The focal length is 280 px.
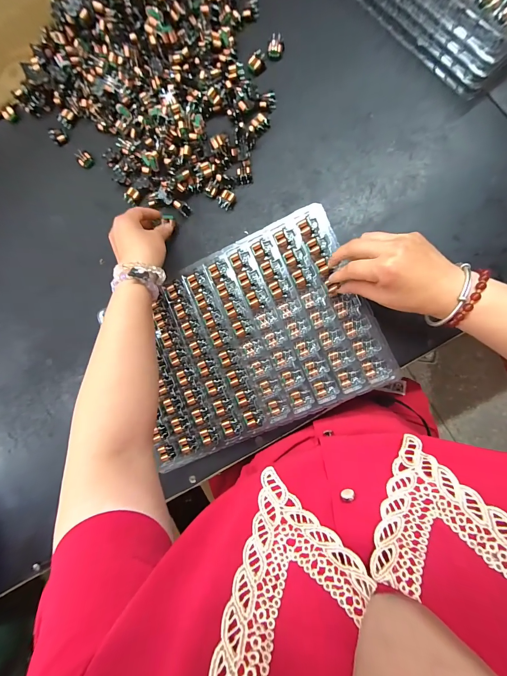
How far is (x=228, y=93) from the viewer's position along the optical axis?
1.237 ft

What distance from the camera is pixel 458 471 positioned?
227 millimetres

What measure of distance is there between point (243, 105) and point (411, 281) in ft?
1.072

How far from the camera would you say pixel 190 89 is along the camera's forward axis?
39.1 centimetres

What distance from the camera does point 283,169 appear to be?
38.2 centimetres

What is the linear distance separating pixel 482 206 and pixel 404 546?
384 millimetres

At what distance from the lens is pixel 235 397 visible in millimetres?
356

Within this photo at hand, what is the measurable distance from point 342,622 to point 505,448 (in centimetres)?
112.6

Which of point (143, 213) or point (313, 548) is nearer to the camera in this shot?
point (313, 548)

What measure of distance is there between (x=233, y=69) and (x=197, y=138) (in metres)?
0.114

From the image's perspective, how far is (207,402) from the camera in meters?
0.364

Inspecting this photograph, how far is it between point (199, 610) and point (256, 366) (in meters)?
0.239

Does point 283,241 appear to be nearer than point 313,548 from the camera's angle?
No

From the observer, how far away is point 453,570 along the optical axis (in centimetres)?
16.4

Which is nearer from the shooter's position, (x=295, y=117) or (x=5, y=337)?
(x=295, y=117)

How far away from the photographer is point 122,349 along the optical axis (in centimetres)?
28.2

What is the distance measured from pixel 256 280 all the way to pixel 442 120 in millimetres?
314

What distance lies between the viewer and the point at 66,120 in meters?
0.424

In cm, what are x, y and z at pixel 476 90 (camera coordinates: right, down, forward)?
(27.8, -30.7, 34.3)

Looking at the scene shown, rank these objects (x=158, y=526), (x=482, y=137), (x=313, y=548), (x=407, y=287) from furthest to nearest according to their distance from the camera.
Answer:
(x=482, y=137) → (x=407, y=287) → (x=158, y=526) → (x=313, y=548)

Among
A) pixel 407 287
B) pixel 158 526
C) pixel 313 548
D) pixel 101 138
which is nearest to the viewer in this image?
pixel 313 548

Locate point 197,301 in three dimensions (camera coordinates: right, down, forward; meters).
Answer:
(-0.074, -0.049, 0.369)

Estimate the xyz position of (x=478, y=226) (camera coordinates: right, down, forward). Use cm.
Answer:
(27.8, -13.8, 34.1)
